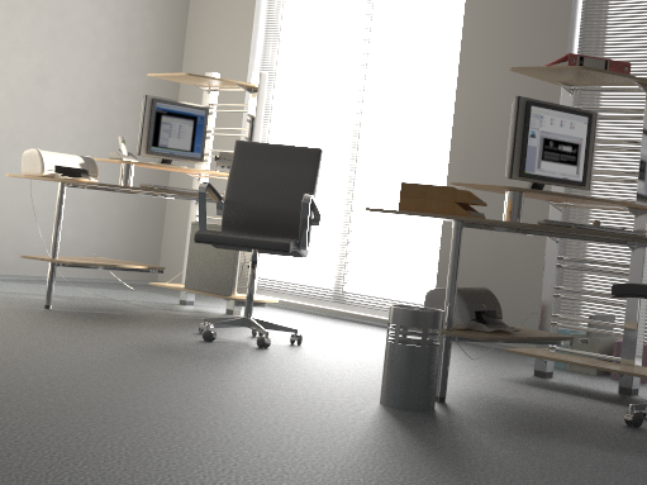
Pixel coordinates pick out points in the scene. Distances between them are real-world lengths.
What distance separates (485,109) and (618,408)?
2.67 m

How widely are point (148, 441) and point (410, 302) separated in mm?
4347

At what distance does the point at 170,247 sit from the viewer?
9.01 meters

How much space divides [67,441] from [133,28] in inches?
239

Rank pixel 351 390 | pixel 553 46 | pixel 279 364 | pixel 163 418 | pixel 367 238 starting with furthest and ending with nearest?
1. pixel 367 238
2. pixel 553 46
3. pixel 279 364
4. pixel 351 390
5. pixel 163 418

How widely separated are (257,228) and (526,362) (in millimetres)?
1647

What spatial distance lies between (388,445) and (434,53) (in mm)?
4488

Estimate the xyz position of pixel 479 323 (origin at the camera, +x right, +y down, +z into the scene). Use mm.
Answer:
(630, 326, 4558)

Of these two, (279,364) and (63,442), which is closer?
(63,442)

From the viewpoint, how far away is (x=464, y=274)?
7.01 meters

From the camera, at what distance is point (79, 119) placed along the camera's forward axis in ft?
27.6

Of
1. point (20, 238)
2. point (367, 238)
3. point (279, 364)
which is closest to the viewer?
point (279, 364)

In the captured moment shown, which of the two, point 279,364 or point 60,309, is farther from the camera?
point 60,309

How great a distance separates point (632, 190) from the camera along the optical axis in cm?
632

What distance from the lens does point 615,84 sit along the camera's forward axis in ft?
17.5

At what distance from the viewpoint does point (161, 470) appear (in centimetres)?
284

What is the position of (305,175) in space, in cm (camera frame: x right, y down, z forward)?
(-9, -36, 603)

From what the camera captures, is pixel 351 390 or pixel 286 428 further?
pixel 351 390

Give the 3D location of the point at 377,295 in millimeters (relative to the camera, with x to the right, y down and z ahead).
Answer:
(374, 362, 7732)

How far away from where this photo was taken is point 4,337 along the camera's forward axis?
4995 mm

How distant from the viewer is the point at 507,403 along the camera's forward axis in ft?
15.1

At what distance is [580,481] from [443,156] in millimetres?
4359

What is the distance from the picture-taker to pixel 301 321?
7.27 m
